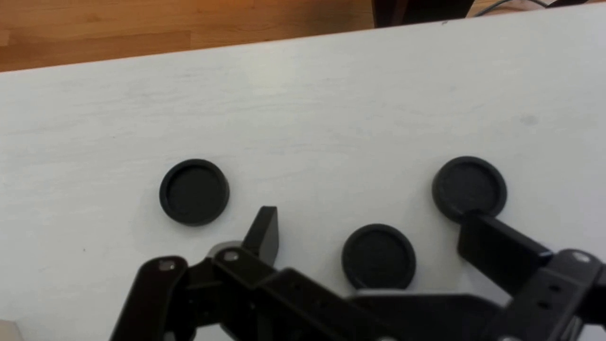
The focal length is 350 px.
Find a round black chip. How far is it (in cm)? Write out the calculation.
Pixel: (467, 187)
Edges: (432, 194), (504, 181)
Size in the image = √((504 − 432)² + (194 − 181)²) = 73 px
True size ≈ 3.2 cm
Distance = focal length × true size / size in the image = 350 × 3.2 / 73 = 15.3 cm
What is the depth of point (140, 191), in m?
0.170
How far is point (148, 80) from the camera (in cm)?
19.0
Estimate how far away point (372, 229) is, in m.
0.151
